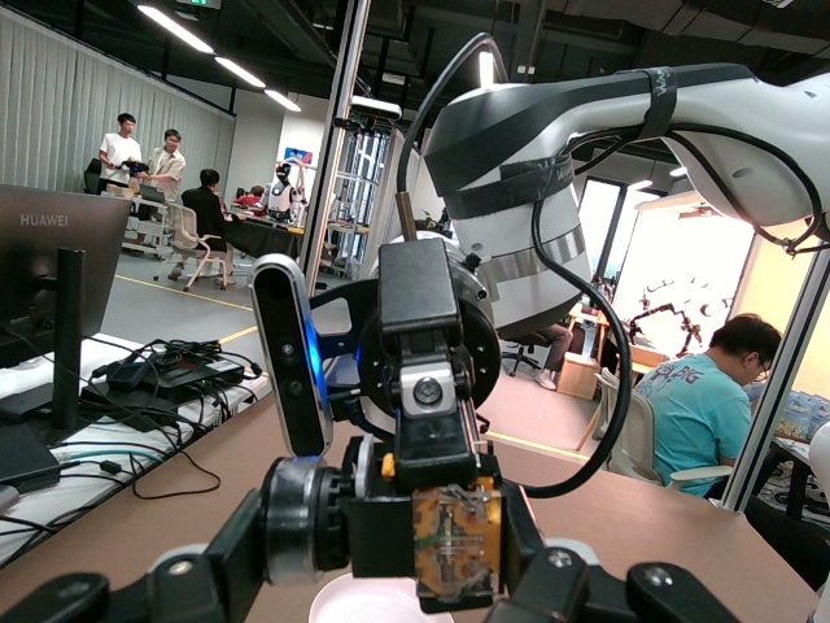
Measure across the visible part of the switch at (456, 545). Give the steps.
True span ~ 2.2 cm
Opposite edges: (415, 545), (499, 545)
Apparent span = 499 - 415 = 84 px
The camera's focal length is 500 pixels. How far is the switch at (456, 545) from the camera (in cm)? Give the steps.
Distance = focal length * true span / apparent span = 500 * 2.2 / 84 = 13.1 cm
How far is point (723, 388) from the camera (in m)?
1.643
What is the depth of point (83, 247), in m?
1.029
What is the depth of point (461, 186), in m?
0.350
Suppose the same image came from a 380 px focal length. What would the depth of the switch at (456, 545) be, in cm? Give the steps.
Distance = focal length * true span / apparent span = 380 * 2.2 / 84 = 10.0 cm
